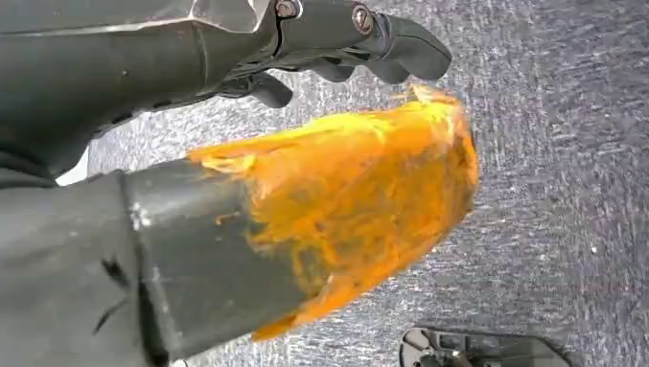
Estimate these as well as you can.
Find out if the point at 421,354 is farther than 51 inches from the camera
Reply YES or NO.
NO
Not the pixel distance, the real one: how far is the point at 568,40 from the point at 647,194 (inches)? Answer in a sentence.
Taking depth into account, the point at 568,40 and the point at 647,194 are 9 inches apart.
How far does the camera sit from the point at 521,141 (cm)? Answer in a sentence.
The point at 521,141 appears at a camera distance of 55 centimetres.
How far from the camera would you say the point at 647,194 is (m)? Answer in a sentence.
The camera is separated from the point at 647,194 by 0.46 metres.
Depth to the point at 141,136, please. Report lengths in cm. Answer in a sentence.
The z-distance from the camera to the point at 141,136 is 111 centimetres.
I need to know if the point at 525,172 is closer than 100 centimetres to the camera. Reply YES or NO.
YES
